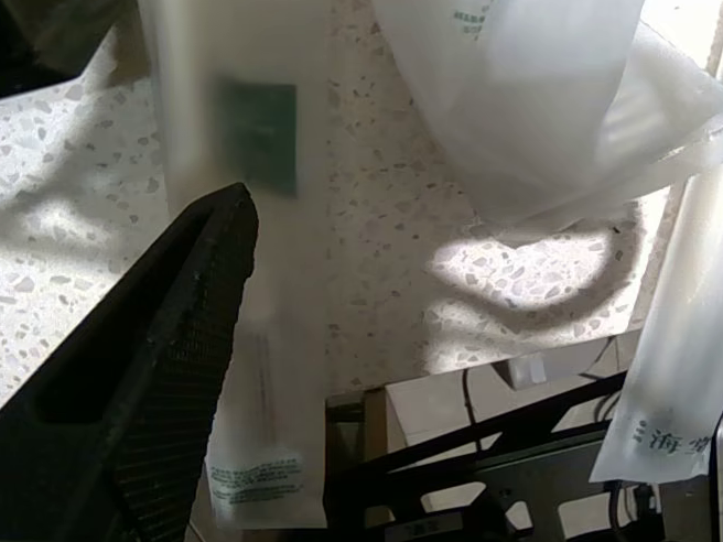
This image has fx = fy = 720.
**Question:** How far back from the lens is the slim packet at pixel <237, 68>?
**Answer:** 6.3 inches.

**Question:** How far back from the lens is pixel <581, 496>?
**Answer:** 14.2 inches.

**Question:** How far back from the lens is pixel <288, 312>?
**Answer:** 7.7 inches.

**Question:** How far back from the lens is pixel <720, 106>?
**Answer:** 5.6 inches.

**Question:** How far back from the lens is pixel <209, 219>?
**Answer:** 4.6 inches.

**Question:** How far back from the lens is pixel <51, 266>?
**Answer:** 7.4 inches.

